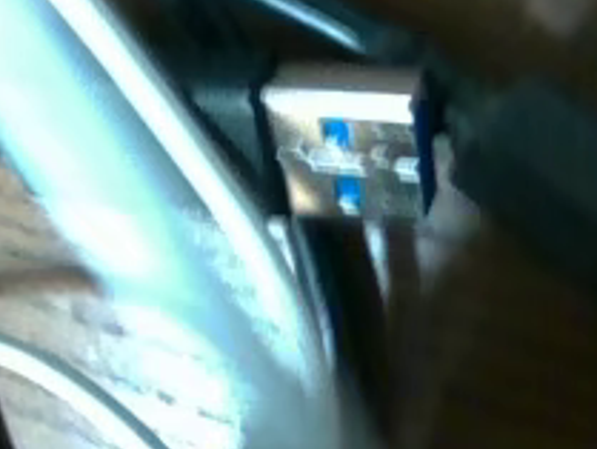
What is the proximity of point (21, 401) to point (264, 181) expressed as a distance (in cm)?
4.7

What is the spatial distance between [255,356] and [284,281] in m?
0.014

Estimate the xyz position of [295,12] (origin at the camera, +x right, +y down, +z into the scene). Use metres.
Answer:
(0.000, -0.017, 0.077)

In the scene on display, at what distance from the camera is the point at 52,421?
0.107 meters

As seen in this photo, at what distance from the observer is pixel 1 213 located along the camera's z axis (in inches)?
3.99

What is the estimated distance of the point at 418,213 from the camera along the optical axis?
7.8cm

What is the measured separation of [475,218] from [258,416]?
30mm

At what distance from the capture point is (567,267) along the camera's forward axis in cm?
7.7

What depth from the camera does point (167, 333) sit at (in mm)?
97

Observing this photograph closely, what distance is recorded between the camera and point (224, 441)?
9.8 centimetres

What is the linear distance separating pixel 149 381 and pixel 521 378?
0.040 m

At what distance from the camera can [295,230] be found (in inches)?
3.29

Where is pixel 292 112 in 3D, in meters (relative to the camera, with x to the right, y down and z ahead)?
(0.000, -0.009, 0.075)

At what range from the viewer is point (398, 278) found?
8.8 cm

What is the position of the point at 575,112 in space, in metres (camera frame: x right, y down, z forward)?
(0.021, -0.009, 0.072)

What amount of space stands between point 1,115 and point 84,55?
14mm

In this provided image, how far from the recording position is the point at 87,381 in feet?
0.327
